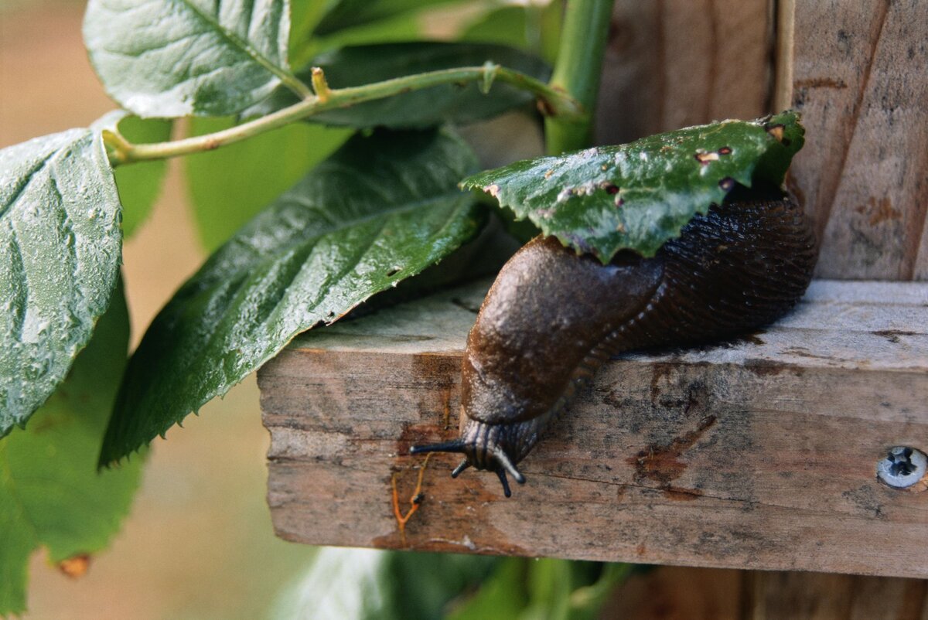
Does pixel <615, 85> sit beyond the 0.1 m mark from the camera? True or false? True.
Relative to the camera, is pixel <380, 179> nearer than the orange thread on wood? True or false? False.
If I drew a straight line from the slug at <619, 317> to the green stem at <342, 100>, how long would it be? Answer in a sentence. The distance from the slug at <619, 317> to the green stem at <342, 100> is 0.07 m.
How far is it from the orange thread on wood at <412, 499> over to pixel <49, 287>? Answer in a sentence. Between the orange thread on wood at <412, 499> and pixel <49, 287>, the distance is 0.07 m.
